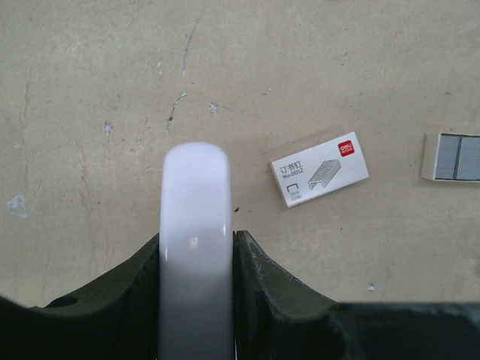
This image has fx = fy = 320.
**Is the breadth of the small white box seen at (325, 168) smaller than 0.062m? Reply YES or NO.**
YES

**What is the longest measurement of the small white box seen at (325, 168)?**
around 0.054m

**Range to the small white box seen at (325, 168)?**
around 0.198m

